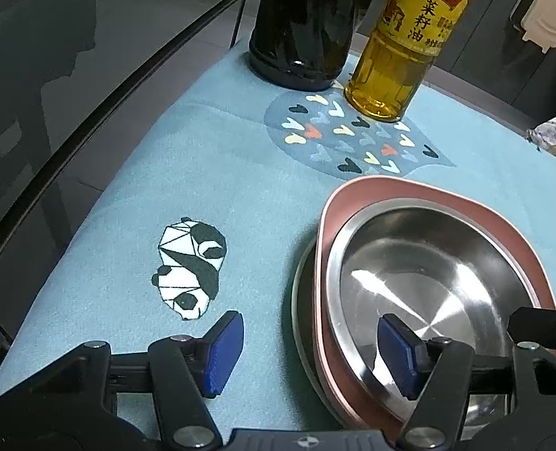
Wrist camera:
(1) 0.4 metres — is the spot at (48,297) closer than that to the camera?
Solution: Yes
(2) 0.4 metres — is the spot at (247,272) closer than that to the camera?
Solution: Yes
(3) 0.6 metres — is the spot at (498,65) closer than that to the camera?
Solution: No
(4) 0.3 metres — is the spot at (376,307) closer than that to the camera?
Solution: Yes
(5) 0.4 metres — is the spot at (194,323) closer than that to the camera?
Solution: Yes
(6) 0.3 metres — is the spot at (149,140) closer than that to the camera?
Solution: Yes
